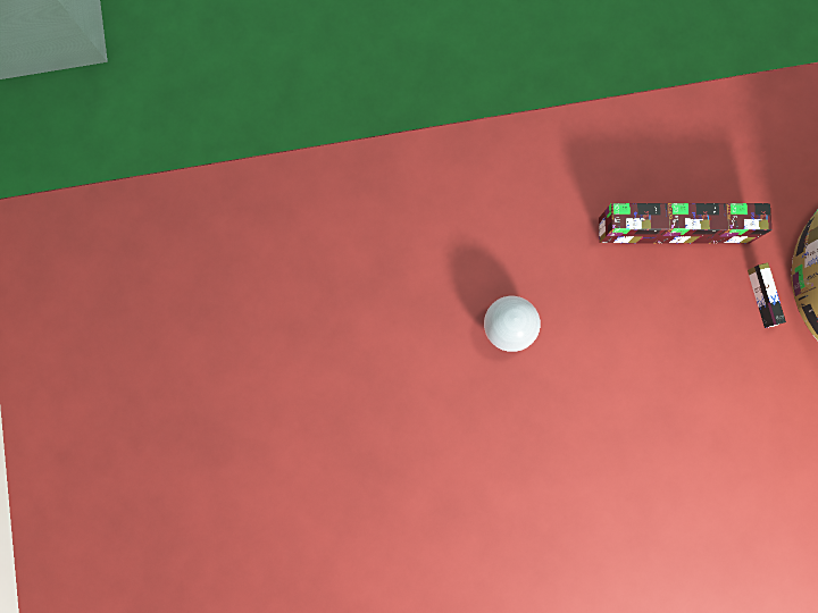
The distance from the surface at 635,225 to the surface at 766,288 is 153 mm.
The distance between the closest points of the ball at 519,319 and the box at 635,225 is 106 mm.
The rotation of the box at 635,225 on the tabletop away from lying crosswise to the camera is 0 degrees.
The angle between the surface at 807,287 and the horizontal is 82 degrees.
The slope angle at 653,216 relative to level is 0 degrees.
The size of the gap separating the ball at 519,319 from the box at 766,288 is 234 mm.
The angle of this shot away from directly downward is 10 degrees.
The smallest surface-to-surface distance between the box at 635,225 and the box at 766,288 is 28 mm.
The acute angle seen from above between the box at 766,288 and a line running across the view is 78 degrees.
